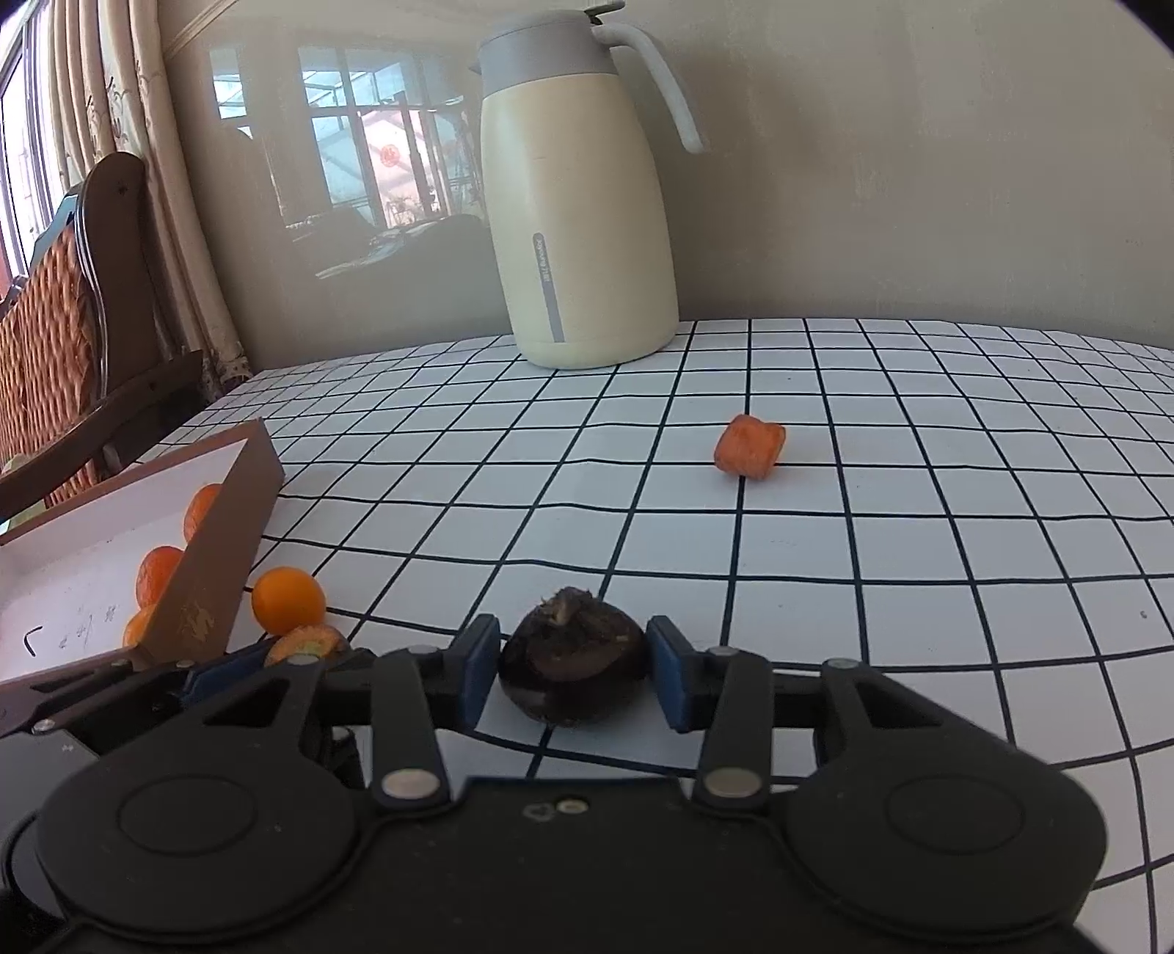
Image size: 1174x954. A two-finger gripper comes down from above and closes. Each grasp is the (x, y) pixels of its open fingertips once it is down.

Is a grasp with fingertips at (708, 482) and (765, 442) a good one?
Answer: Yes

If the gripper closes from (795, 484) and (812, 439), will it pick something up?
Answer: No

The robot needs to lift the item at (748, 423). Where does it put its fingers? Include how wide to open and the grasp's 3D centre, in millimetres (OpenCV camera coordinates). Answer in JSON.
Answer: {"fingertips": [[699, 457], [805, 470]], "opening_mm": 51, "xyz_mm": [80, -16, 239]}

